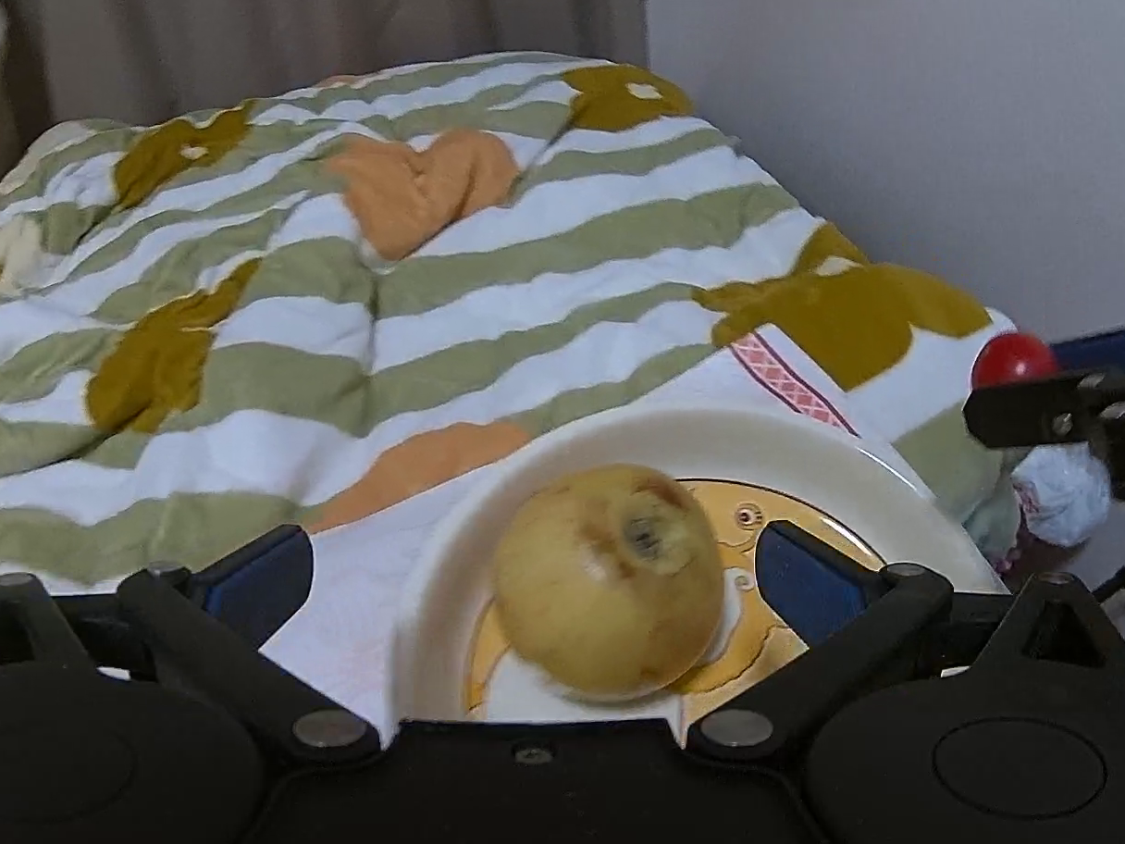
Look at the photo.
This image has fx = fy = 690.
How far do you reckon the cream plate at column 718, row 437 is from the blurry yellow apple at column 611, row 603? Round it. Tell me briefly.

About 0.10 m, straight-line.

What gripper opening do I need for the blurry yellow apple? Round it. Tell me briefly.

Just about 0.07 m.

Which is closer to where the photo was taken from, the blurry yellow apple or the cream plate? Tell me briefly.

That would be the blurry yellow apple.

